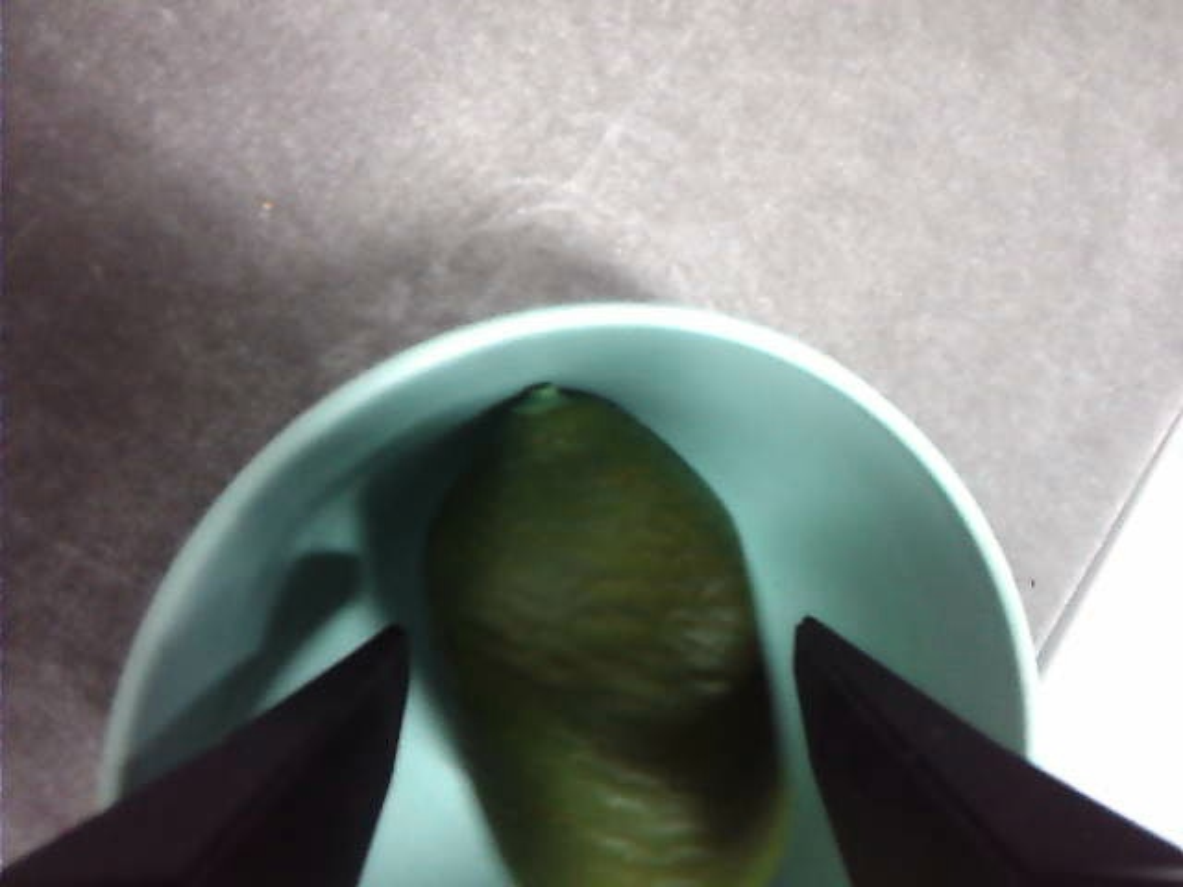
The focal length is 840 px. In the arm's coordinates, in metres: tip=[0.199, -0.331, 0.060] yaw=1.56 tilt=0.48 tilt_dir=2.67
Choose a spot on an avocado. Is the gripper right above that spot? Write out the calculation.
Avocado: pixel (597, 642)
Spot straight below the gripper: (612, 646)
Error right in the picture: about -0.005 m
Error up in the picture: about 0.002 m
Picture right, in the arm's axes = (cos(yaw), sin(yaw)) = (cos(1.56), sin(1.56)) = (0.011, 1.000)
Picture up, in the arm's axes = (-sin(yaw), cos(yaw)) = (-1.000, 0.011)
Move = error right * picture right + error up * picture up = -0.005 * (0.011, 1.000) + 0.002 * (-1.000, 0.011) = (-0.002, -0.005) m
Target = tip + move = (0.199, -0.331) + (-0.002, -0.005) = (0.197, -0.336) m
Distance to move = sqrt((-0.002)^2 + (-0.005)^2) = 0.005 m
Lined up (within 0.02 m)? 0.005 < 0.02, so yes
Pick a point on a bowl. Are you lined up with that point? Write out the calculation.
Bowl: pixel (864, 534)
Spot straight below the gripper: (612, 646)
Error right in the picture: about 0.043 m
Error up in the picture: about 0.015 m
Picture right, in the arm's axes = (cos(yaw), sin(yaw)) = (cos(1.56), sin(1.56)) = (0.011, 1.000)
Picture up, in the arm's axes = (-sin(yaw), cos(yaw)) = (-1.000, 0.011)
Move = error right * picture right + error up * picture up = 0.043 * (0.011, 1.000) + 0.015 * (-1.000, 0.011) = (-0.015, 0.043) m
Target = tip + move = (0.199, -0.331) + (-0.015, 0.043) = (0.184, -0.288) m
Distance to move = sqrt((-0.015)^2 + 0.043^2) = 0.046 m
Lined up (within 0.02 m)? 0.046 >= 0.02, so no
